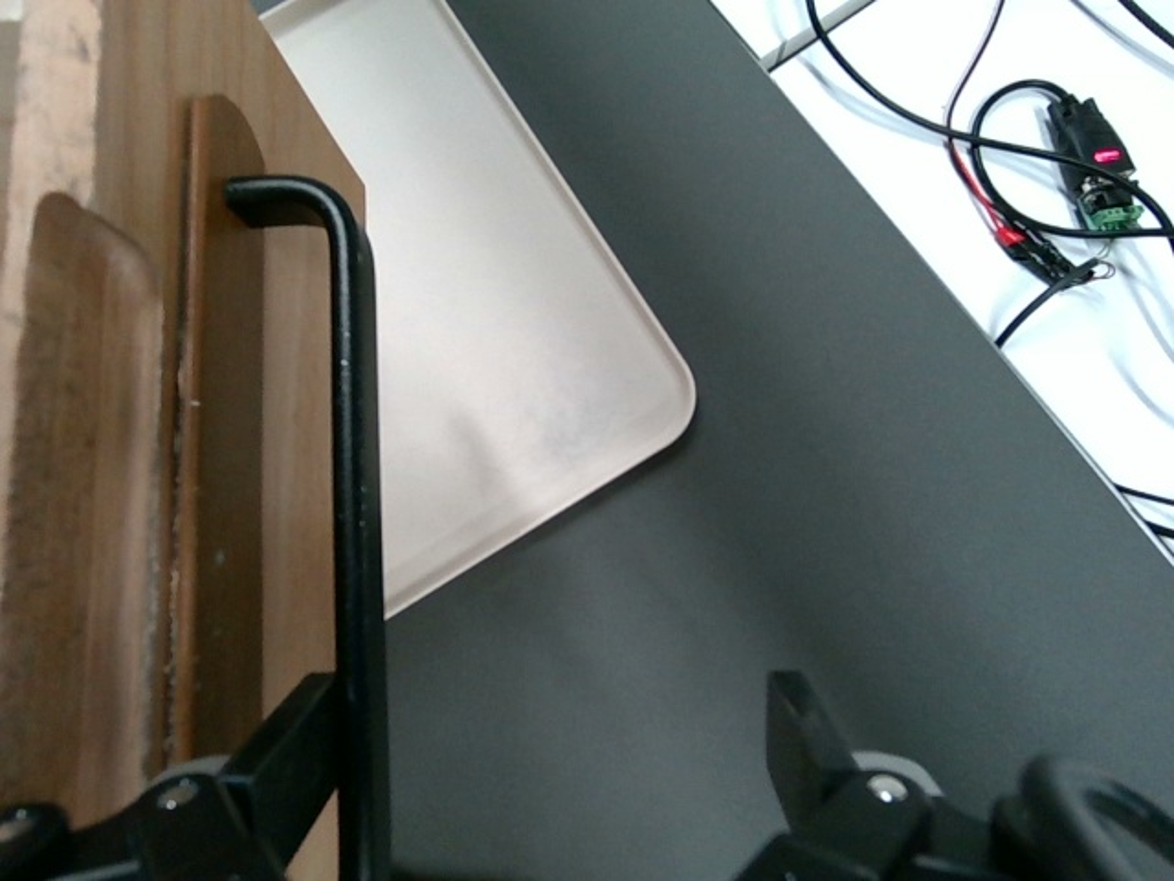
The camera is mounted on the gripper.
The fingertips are 25 centimeters off the table.
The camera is 41 centimeters above the table.
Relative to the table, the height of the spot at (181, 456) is 27 centimeters.
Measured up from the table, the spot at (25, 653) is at 30 centimeters.
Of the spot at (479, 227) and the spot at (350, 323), the spot at (350, 323) is higher.
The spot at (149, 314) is 28 centimeters above the table.
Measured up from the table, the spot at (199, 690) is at 27 centimeters.
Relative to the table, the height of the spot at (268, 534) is 24 centimeters.
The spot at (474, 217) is 0 centimeters above the table.
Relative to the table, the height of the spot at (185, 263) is 27 centimeters.
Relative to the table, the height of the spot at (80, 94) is 30 centimeters.
